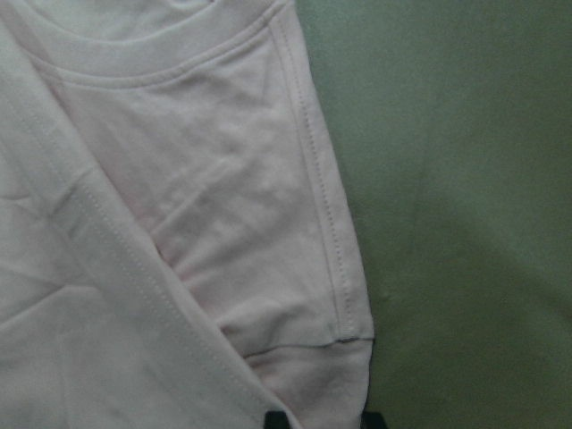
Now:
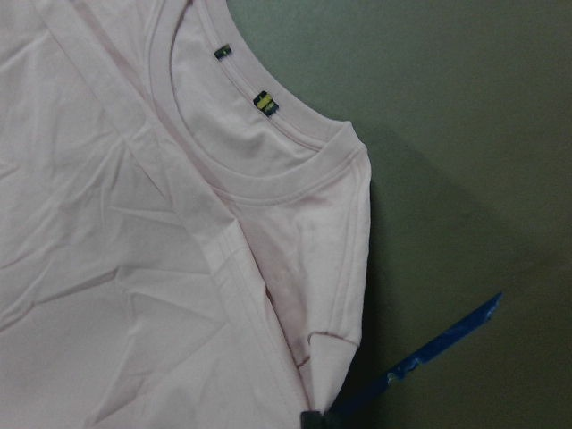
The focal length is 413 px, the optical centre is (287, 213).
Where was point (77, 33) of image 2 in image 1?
out of view
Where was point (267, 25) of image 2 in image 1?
out of view
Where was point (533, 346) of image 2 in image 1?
out of view
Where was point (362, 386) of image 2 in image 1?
out of view
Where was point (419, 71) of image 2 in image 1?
out of view
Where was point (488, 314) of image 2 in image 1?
out of view
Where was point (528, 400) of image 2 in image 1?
out of view
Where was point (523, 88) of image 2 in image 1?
out of view
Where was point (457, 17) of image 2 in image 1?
out of view
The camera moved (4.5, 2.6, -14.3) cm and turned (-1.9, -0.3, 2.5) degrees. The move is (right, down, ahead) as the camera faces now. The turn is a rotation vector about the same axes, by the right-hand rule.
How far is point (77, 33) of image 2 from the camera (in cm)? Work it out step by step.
Match in image 1: out of view, so can't triangulate
Depth ≈ 32.0 cm
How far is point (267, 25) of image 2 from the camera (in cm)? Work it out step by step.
Match in image 1: out of view, so can't triangulate
Depth ≈ 30.3 cm
